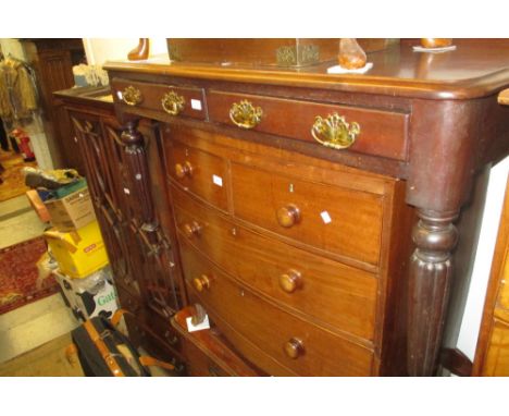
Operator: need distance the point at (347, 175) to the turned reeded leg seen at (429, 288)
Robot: 33 cm
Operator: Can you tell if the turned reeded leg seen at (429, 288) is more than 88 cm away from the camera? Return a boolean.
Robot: True
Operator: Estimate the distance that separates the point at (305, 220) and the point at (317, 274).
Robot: 16 cm
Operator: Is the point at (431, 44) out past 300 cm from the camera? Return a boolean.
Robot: False
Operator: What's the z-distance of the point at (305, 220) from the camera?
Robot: 165 cm
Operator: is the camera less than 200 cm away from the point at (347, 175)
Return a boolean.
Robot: True
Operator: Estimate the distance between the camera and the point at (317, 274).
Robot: 168 cm
